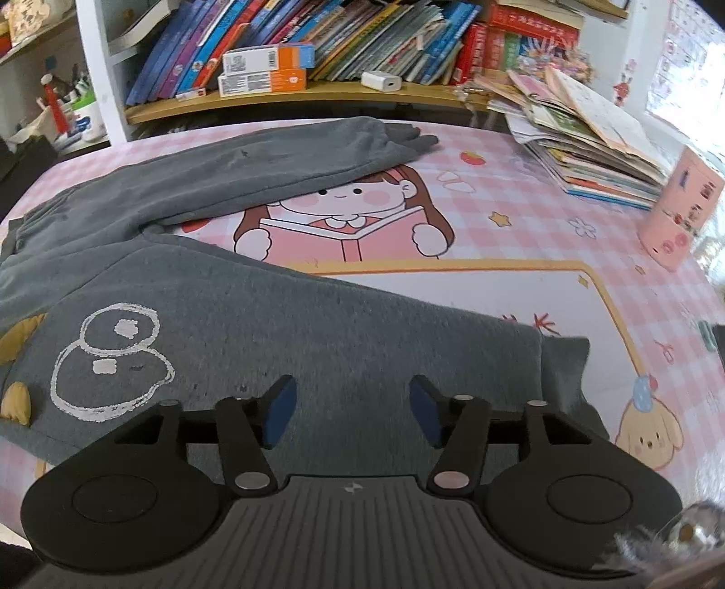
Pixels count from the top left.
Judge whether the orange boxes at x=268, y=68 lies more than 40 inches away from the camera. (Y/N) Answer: N
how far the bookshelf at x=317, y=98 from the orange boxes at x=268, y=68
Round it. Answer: 4 inches
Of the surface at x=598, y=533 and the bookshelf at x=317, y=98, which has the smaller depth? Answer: The surface at x=598, y=533
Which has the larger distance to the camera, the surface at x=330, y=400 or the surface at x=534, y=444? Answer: The surface at x=330, y=400
